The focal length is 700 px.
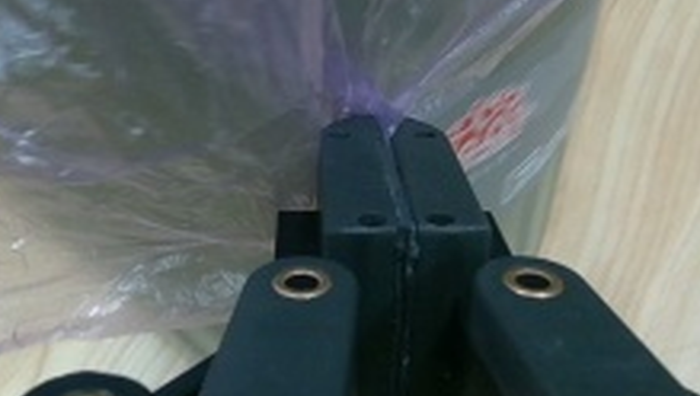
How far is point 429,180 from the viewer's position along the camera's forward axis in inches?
3.81

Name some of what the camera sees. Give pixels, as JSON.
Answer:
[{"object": "purple plastic bag", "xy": [174, 23]}]

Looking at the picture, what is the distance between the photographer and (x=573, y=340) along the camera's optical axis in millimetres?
68

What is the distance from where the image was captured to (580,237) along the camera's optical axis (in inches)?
9.52

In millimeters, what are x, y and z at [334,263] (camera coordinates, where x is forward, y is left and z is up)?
(80, 2, -7)

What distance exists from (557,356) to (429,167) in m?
0.040

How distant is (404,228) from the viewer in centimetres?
8.5

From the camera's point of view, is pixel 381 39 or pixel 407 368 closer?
pixel 407 368

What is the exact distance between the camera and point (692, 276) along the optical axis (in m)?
0.226

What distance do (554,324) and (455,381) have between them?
0.022 meters

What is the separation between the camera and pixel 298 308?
72mm

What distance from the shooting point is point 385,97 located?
13.4cm

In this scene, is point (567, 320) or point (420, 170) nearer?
point (567, 320)

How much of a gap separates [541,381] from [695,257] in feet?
0.631

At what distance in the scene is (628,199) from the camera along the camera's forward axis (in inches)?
9.76

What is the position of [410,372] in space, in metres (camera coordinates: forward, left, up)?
(0.089, -0.008, -0.022)

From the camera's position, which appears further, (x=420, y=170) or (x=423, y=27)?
(x=423, y=27)

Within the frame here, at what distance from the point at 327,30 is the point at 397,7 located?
0.55 inches
